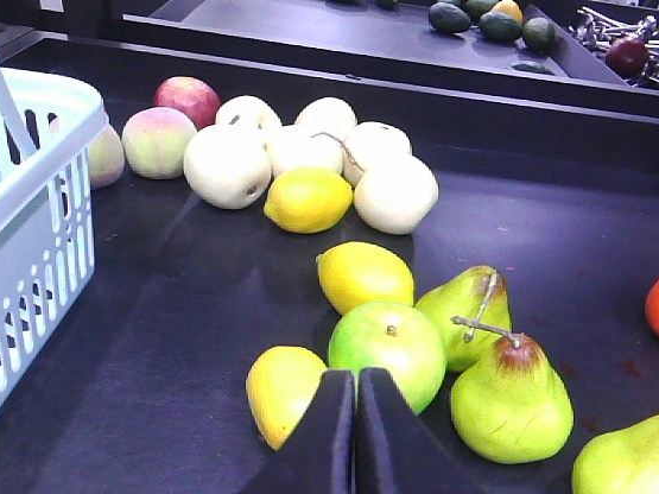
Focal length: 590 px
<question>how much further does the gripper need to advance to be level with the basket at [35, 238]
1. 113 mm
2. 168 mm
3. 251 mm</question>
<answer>3</answer>
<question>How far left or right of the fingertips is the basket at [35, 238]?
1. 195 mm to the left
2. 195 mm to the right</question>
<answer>1</answer>
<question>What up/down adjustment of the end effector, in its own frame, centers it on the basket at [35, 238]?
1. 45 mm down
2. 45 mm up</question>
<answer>1</answer>
